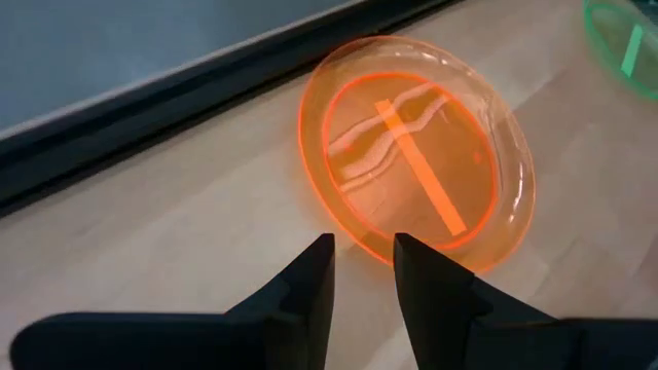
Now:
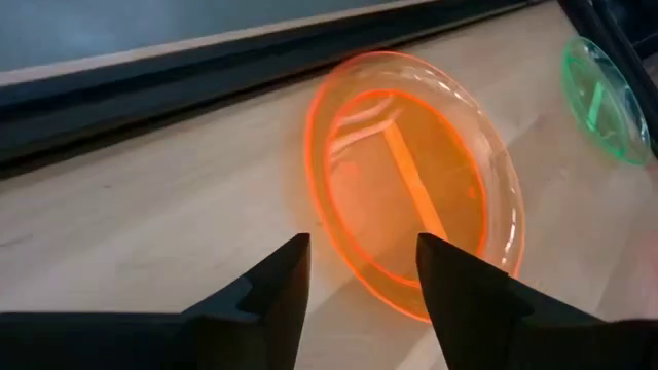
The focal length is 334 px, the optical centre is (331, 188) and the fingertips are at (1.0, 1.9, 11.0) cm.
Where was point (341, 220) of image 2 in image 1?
[339, 196]
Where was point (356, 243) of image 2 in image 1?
[356, 213]
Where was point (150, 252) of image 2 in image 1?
[178, 234]
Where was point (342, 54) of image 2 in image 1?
[332, 46]
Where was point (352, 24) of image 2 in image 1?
[338, 17]
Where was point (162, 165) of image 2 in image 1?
[182, 164]
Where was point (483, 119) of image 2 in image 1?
[476, 80]
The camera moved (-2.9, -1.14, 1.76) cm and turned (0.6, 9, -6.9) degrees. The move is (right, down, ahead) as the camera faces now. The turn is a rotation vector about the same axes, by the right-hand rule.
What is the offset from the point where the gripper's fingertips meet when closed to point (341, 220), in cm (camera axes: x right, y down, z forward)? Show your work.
Match in image 1: (339, 196)
Lens distortion: small
Without the rotation = (339, 196) rotated by (-0.6, -9, 6.9) degrees = (285, 197)
Disparity in x = 285 − 341 = -56 px
Pixels from centre = 285 − 331 = -46 px
Depth = (focal length × move right − pixels from centre × move ahead) / disparity = (334 × (-2.9) − (-46) × 1.76) / (-56) = (-968.6 − (-80.96)) / (-56) = -887.64 / (-56) = 15.9 cm
Right of the camera = (x − centre x) × depth / focal length = (341 − 331) × 15.9 / 334 = 0.5 cm
Down from the camera = (y − centre y) × depth / focal length = (220 − 188) × 15.9 / 334 = 1.5 cm
From the fingertips = (right, down, depth) − fingertips = (0.5, 1.5, 15.9) − (1.0, 1.9, 11.0) = (-0.5, -0.4, 4.9) cm
Between the fingers? no
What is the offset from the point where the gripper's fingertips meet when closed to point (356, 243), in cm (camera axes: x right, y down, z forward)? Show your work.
Match in image 1: (356, 213)
Lens distortion: small
Without the rotation = (356, 213) rotated by (-0.6, -9, 6.9) degrees = (300, 216)
Disparity in x = 300 − 356 = -56 px
Pixels from centre = 300 − 331 = -31 px
Depth = (focal length × move right − pixels from centre × move ahead) / disparity = (334 × (-2.9) − (-31) × 1.76) / (-56) = (-968.6 − (-54.56)) / (-56) = -914.04 / (-56) = 16.3 cm
Right of the camera = (x − centre x) × depth / focal length = (356 − 331) × 16.3 / 334 = 1.2 cm
Down from the camera = (y − centre y) × depth / focal length = (243 − 188) × 16.3 / 334 = 2.7 cm
From the fingertips = (right, down, depth) − fingertips = (1.2, 2.7, 16.3) − (1.0, 1.9, 11.0) = (0.2, 0.8, 5.3) cm
Between the fingers? no
